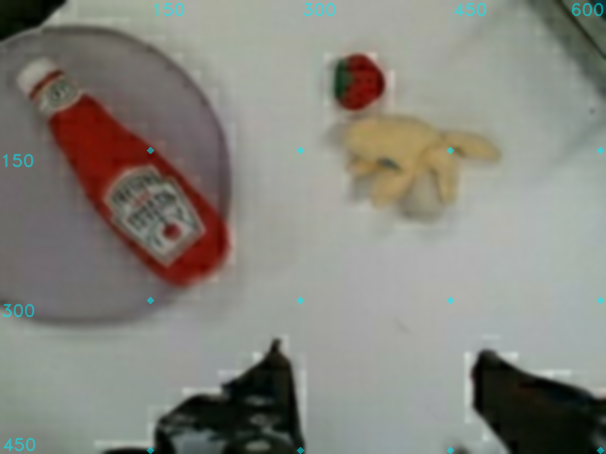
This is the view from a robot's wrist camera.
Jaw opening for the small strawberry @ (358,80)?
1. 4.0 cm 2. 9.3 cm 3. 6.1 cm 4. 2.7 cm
1.

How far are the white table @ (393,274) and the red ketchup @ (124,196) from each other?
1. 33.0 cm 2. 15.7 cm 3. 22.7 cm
3.

